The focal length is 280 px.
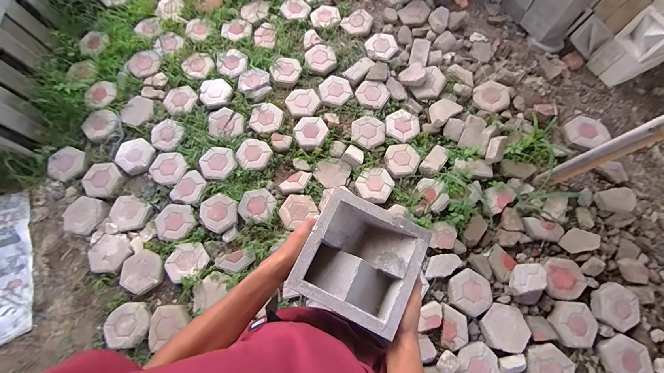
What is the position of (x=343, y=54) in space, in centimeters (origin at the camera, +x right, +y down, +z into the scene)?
(7.7, -87.1, 186.9)

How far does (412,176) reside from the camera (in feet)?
5.281

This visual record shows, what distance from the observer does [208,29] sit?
1922 mm

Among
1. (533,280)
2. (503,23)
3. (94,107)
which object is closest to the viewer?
(533,280)

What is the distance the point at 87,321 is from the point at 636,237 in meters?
2.819

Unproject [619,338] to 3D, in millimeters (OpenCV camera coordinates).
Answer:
(1355, 716, 1332)

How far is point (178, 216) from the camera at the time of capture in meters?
1.528

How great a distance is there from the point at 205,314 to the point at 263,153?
1.292 metres

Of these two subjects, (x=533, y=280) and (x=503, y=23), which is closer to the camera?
(x=533, y=280)

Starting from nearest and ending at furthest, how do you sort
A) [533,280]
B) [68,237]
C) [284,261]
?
[284,261] → [533,280] → [68,237]

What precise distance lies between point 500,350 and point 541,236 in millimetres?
625

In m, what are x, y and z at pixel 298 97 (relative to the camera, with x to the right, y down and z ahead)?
(-0.205, -0.551, 1.754)

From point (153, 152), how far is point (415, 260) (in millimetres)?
1652

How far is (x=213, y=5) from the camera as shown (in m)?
1.973

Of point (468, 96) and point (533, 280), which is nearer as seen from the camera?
point (533, 280)

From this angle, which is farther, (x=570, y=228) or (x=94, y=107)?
(x=94, y=107)

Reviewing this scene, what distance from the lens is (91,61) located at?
1772 mm

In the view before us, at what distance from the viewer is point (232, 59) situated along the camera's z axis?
183.9cm

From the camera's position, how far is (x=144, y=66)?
1.817 metres

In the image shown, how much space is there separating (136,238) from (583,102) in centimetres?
265.0

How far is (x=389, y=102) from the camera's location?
1.770m

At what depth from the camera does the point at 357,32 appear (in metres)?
1.873

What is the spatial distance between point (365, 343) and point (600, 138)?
5.845ft
